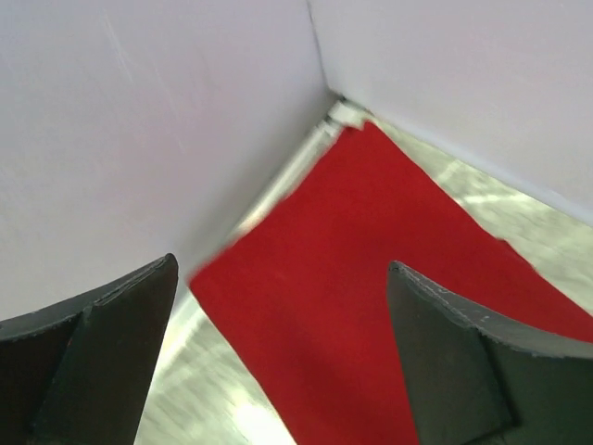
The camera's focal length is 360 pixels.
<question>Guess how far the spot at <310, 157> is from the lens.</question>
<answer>40.4 centimeters</answer>
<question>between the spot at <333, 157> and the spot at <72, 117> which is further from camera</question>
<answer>the spot at <333, 157></answer>
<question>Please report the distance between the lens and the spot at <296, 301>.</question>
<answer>32.3 centimeters</answer>
